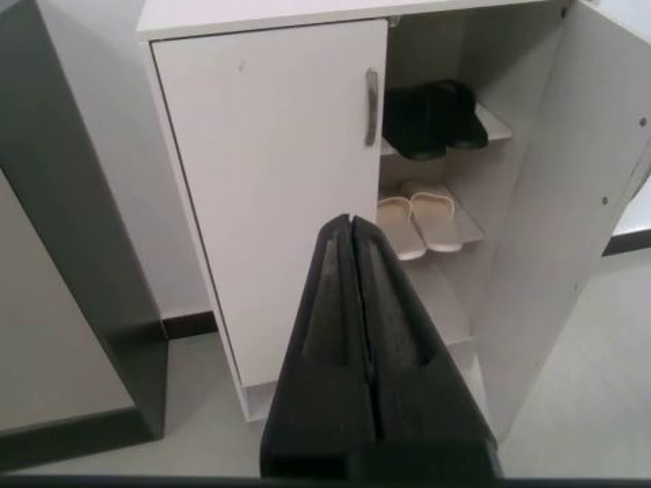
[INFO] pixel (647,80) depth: 0.436 m.
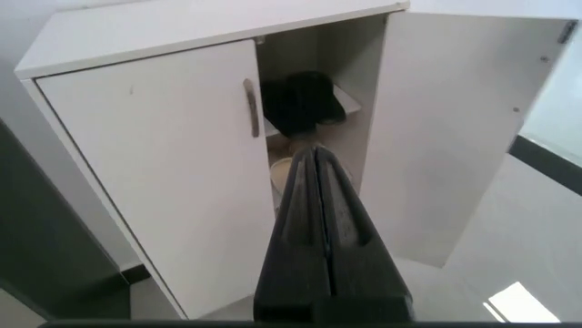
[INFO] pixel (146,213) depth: 0.464 m.
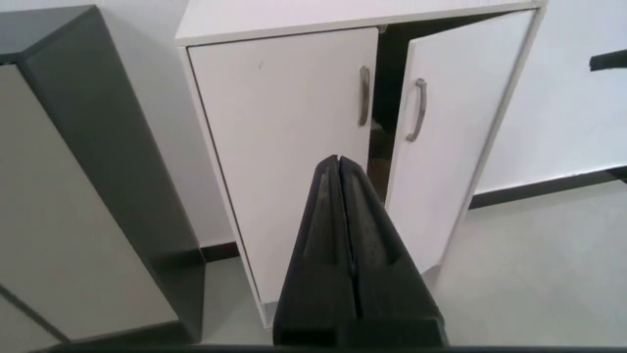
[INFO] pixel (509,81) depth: 0.523 m.
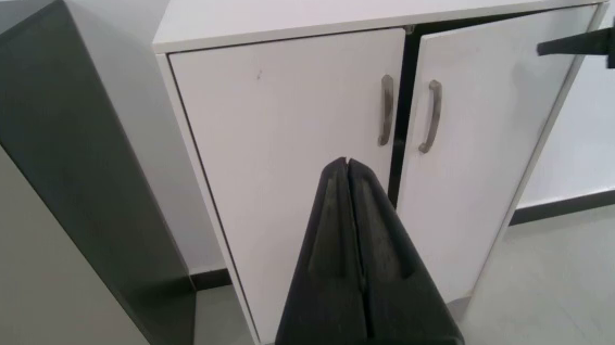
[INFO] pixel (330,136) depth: 0.433 m.
